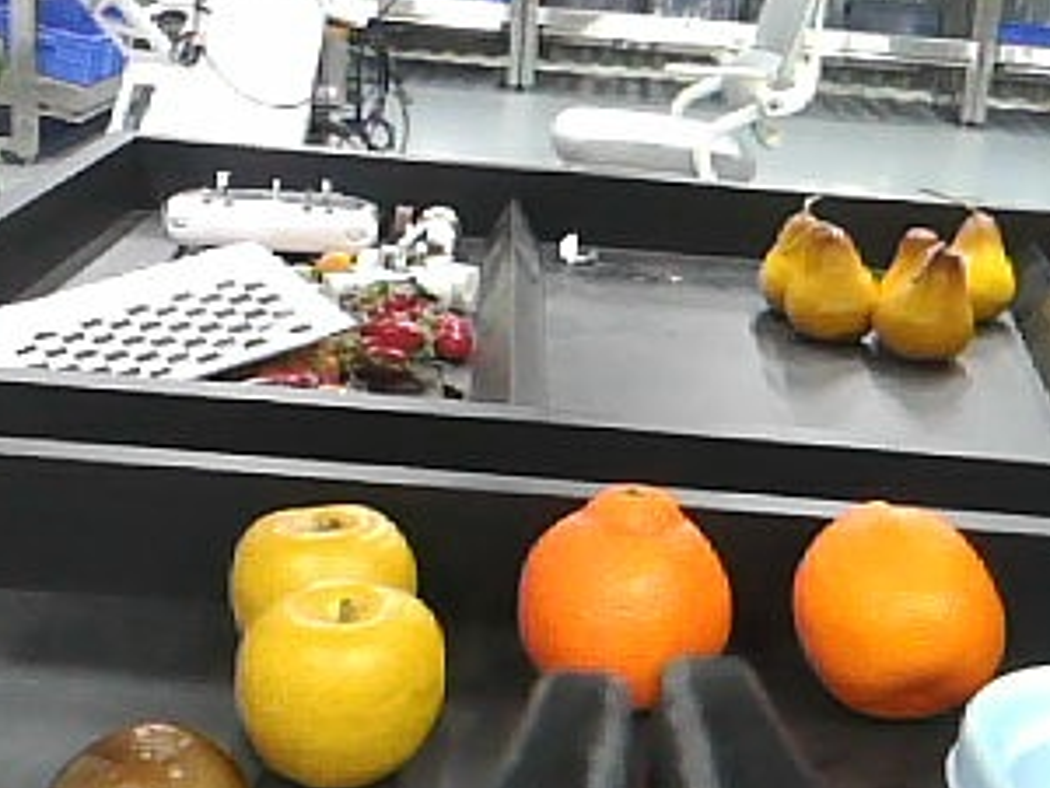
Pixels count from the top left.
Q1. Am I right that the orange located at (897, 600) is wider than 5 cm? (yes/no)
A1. yes

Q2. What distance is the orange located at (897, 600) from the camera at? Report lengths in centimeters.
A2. 73.6 cm

